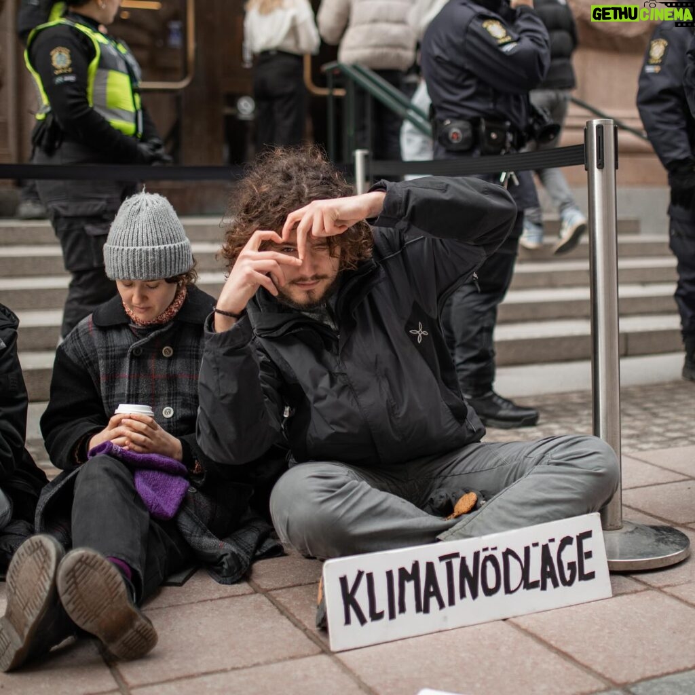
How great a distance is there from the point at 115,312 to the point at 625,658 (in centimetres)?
169

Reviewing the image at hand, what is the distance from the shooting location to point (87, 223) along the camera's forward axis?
4.52 meters

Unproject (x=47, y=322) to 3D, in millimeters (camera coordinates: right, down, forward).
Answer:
(-1593, -131, 5512)

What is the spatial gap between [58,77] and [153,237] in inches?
68.9

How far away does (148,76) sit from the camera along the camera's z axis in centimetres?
810

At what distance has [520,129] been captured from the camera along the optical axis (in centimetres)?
483

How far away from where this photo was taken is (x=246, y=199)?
2854 millimetres

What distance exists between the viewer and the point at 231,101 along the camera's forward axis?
8.42 m

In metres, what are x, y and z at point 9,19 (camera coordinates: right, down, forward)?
(-2.43, -2.35, 7.45)

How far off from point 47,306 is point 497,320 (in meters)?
2.69

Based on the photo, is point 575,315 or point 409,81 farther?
point 409,81

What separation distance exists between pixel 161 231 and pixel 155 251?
73 mm

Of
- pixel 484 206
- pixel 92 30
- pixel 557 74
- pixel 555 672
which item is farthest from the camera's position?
pixel 557 74

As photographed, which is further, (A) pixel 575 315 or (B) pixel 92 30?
(A) pixel 575 315

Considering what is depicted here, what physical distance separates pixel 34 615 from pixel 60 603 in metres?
0.08

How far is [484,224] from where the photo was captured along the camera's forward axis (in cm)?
283

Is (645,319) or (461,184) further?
(645,319)

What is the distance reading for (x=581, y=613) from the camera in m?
2.57

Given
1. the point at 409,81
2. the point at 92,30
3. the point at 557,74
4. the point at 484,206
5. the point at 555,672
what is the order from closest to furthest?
the point at 555,672, the point at 484,206, the point at 92,30, the point at 557,74, the point at 409,81

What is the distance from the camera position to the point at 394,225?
109 inches

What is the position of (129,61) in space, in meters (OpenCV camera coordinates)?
(-0.98, -1.29, 4.67)

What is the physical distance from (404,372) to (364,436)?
8.0 inches

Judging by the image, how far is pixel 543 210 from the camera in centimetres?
859
